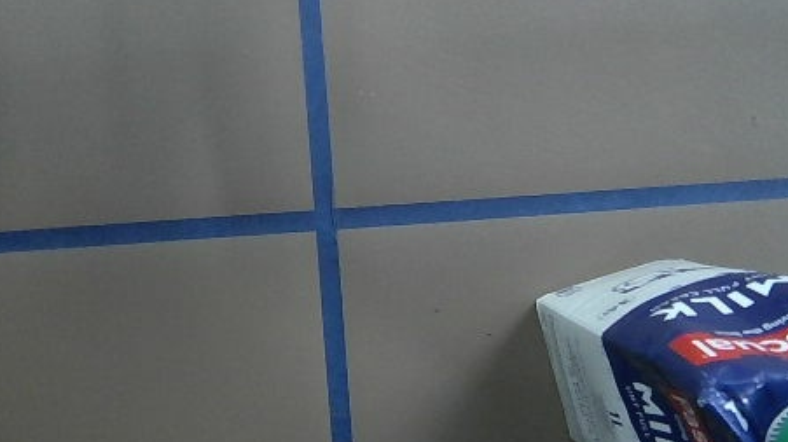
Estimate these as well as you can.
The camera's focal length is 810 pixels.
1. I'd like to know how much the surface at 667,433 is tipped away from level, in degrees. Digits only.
73
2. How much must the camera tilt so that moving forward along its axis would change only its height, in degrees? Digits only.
3
